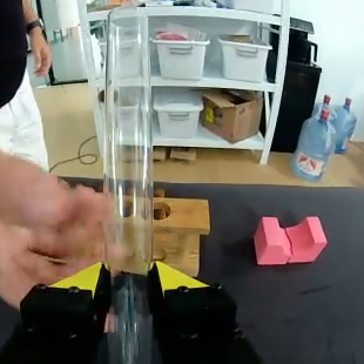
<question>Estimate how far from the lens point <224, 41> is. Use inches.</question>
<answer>I'd estimate 46.2 in.</answer>
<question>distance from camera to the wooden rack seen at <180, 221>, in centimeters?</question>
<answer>Roughly 20.8 cm.</answer>
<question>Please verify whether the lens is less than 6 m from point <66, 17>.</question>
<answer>Yep.</answer>
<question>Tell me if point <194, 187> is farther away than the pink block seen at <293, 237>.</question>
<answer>Yep.</answer>
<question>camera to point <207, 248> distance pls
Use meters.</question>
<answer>Maybe 0.289 m.</answer>
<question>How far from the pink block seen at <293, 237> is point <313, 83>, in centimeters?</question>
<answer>approx 162.4 cm</answer>
